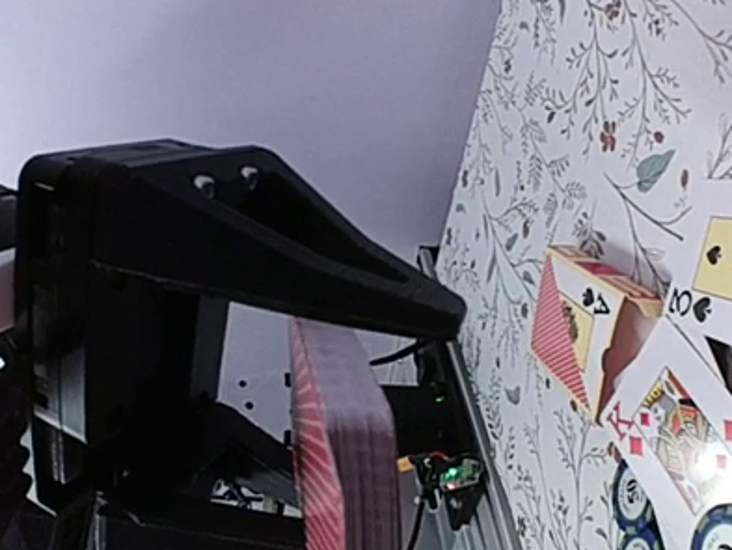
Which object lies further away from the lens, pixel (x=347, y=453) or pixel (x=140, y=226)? pixel (x=140, y=226)
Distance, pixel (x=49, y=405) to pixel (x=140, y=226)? about 5.7 centimeters
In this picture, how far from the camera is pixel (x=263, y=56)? about 57.4 centimeters
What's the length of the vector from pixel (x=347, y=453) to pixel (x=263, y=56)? about 54.1 centimeters
